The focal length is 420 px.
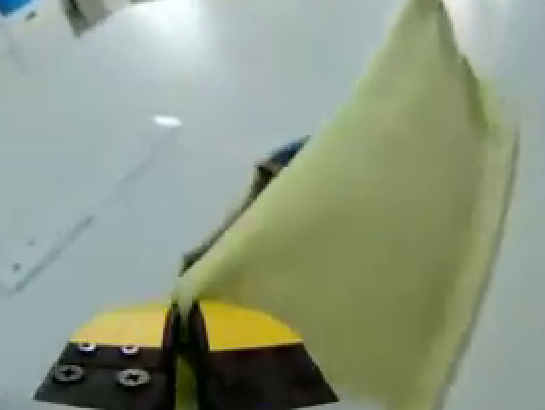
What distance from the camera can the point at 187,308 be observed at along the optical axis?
0.127m

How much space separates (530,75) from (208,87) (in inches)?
16.89

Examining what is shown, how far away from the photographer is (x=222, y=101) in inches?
20.69

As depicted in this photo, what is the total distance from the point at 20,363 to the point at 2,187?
31.6 cm

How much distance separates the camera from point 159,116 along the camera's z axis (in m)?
0.536

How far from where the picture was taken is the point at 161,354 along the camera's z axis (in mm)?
92

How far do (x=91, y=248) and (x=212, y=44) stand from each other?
427 millimetres

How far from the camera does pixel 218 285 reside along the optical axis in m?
0.140

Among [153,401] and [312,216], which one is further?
[312,216]

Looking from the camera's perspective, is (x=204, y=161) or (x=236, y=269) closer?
(x=236, y=269)

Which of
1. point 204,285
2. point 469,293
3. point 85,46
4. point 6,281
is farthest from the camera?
point 85,46

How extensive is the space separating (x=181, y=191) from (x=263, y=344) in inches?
13.26

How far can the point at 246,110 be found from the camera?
49.7 cm

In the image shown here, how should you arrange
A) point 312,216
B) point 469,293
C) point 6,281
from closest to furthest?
1. point 312,216
2. point 469,293
3. point 6,281

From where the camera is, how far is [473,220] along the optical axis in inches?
11.74

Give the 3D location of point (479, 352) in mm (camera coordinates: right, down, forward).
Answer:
(145, 104, 249)

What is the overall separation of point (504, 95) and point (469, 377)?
29.7 centimetres

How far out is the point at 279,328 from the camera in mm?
111

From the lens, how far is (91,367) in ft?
0.268

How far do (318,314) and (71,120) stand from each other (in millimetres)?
567

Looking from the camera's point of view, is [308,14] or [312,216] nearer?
[312,216]

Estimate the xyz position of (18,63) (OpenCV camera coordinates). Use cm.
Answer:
(-139.3, -75.6, 189.5)

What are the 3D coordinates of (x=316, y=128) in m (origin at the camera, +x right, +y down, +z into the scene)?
(0.048, -0.080, 0.442)
